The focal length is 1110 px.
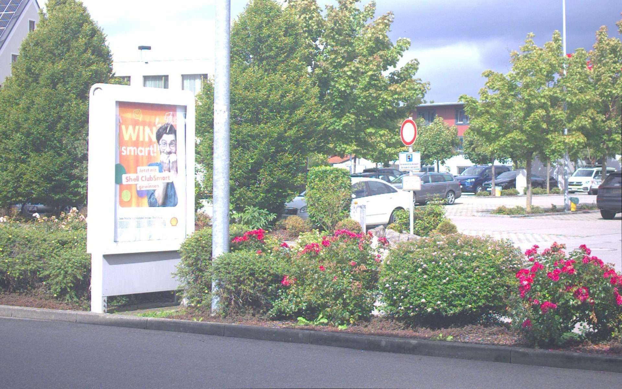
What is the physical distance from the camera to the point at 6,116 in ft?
110

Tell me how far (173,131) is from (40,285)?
8.29 feet

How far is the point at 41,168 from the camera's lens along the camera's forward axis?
32.3m

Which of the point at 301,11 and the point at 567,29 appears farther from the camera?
the point at 567,29

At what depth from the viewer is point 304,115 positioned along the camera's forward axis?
1046 inches

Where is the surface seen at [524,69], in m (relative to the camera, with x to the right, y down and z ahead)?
(7.55, -4.20, 38.83)

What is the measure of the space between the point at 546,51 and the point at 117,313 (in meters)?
29.7

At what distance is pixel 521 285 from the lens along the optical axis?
1030 cm

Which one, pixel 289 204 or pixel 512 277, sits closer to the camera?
pixel 512 277

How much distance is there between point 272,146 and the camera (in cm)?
2629

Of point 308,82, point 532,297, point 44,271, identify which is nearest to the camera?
point 532,297

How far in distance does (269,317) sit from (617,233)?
19.2 metres

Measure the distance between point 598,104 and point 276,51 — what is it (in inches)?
705

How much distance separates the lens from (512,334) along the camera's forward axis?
10.4 m

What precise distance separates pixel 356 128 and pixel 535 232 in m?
5.46

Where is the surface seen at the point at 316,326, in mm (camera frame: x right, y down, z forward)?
(77, 1345, 11028)

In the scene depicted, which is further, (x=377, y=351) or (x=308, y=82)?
(x=308, y=82)

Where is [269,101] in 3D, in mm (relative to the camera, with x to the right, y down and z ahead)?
(-943, -2097, 26259)

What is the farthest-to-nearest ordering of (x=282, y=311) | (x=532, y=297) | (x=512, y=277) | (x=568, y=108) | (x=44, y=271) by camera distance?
1. (x=568, y=108)
2. (x=44, y=271)
3. (x=282, y=311)
4. (x=512, y=277)
5. (x=532, y=297)

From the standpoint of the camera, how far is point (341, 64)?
3056 centimetres

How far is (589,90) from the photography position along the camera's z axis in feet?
139

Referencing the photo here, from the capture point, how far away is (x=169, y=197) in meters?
13.6

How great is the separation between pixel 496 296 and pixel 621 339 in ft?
3.86
